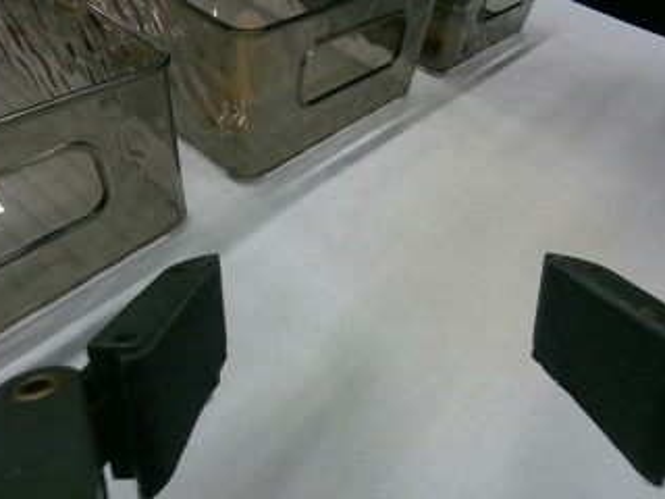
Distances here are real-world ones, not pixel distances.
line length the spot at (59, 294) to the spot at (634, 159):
34 centimetres
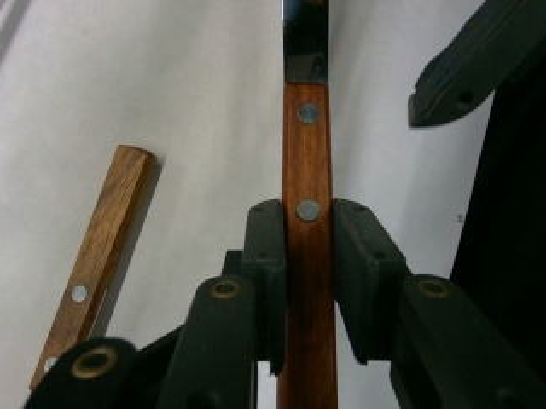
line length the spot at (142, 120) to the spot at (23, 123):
5 centimetres
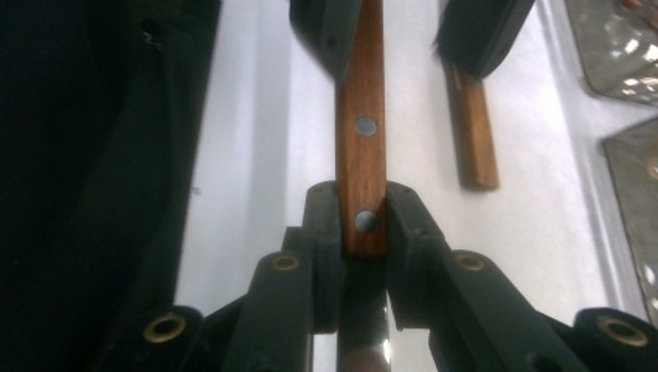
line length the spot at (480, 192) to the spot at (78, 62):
20 centimetres
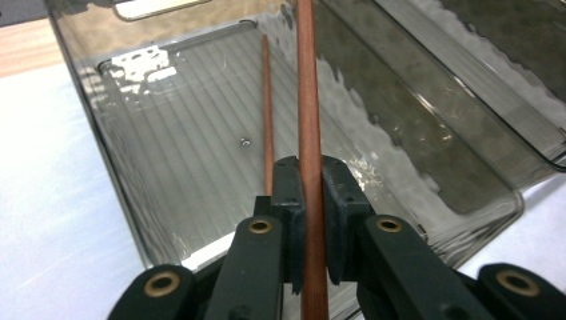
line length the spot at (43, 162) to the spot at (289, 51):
20 centimetres
